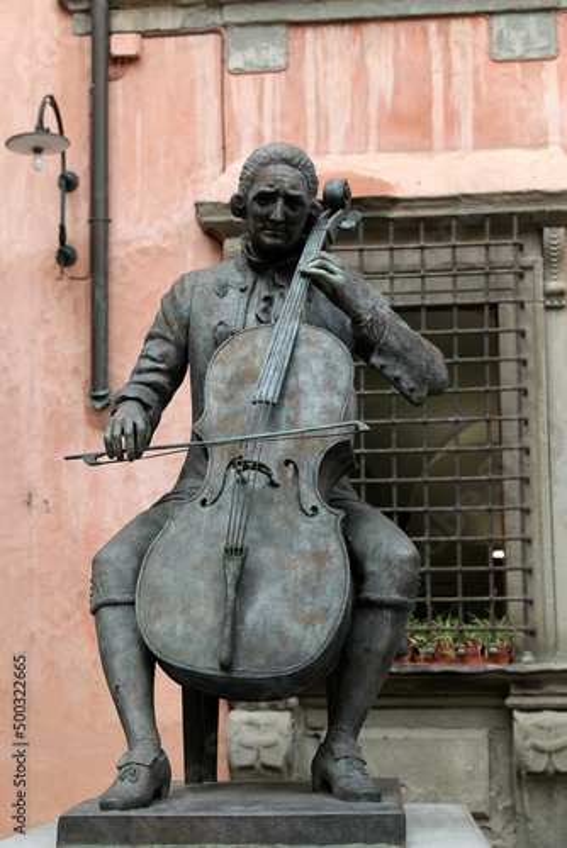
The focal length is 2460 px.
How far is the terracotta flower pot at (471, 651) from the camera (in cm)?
1176.9
